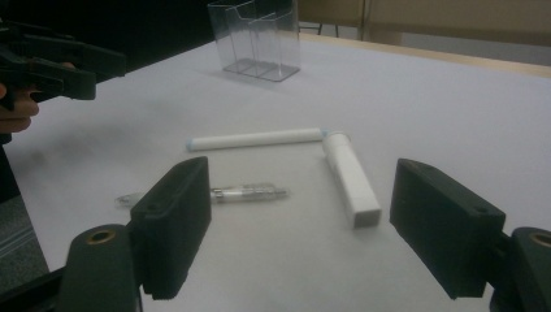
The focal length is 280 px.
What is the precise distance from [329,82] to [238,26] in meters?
0.153

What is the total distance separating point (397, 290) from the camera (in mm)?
165

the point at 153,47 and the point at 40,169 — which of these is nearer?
the point at 40,169

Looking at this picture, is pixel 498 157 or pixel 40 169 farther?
pixel 40 169

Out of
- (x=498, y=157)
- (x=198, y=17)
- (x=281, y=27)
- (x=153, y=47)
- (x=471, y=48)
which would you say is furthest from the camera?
(x=471, y=48)

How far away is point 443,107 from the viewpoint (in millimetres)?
316

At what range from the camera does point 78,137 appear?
350 mm

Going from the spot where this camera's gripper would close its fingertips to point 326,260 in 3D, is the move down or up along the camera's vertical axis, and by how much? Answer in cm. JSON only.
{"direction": "down", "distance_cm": 6.2}

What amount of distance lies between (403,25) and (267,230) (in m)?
1.739

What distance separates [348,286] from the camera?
17.0 cm

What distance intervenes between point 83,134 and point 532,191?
0.459 meters

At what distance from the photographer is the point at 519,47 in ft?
4.506

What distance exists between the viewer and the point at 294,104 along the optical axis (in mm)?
357

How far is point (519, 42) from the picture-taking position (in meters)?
1.307

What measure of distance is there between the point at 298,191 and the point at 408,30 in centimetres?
169.0

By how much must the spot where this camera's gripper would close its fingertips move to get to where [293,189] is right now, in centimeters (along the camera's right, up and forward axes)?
(0.6, -2.2, 12.8)

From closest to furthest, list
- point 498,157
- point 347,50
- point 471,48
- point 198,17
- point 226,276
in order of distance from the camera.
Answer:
1. point 226,276
2. point 498,157
3. point 347,50
4. point 198,17
5. point 471,48

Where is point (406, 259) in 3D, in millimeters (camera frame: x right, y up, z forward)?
(83, -66, 179)

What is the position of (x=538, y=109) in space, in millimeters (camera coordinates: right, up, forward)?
(275, 48, 293)

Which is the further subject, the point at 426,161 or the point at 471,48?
the point at 471,48

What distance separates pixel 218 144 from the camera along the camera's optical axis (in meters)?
0.293

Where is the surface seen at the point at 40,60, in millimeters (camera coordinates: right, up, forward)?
(-183, 75, 219)

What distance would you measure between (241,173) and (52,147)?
9.74 inches

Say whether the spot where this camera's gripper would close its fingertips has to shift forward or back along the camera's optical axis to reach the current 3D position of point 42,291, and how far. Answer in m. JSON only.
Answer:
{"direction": "back", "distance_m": 0.053}

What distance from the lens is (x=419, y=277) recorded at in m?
0.169

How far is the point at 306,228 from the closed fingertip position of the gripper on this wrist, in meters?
0.106

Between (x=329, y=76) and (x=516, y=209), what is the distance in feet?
0.922
